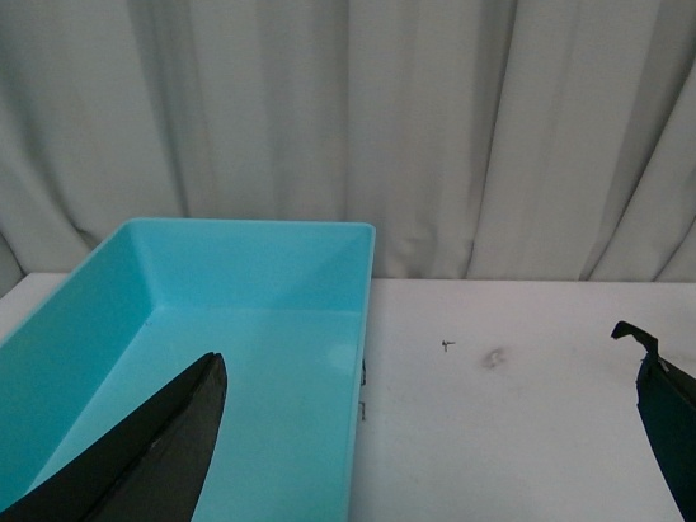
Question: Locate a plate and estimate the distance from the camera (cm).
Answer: not in view

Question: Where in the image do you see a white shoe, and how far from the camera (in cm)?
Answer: not in the image

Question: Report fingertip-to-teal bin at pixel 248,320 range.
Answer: 43.1 centimetres

